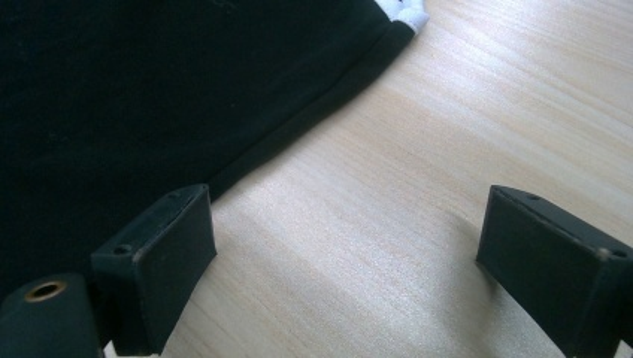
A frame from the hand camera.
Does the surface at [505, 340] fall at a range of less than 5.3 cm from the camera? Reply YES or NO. NO.
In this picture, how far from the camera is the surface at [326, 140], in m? 0.128 m.
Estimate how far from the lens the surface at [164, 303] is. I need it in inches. 2.7 in.
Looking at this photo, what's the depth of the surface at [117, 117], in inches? 4.6 in.
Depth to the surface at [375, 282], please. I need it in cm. 10.5 cm.
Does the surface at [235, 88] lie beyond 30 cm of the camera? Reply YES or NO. NO.
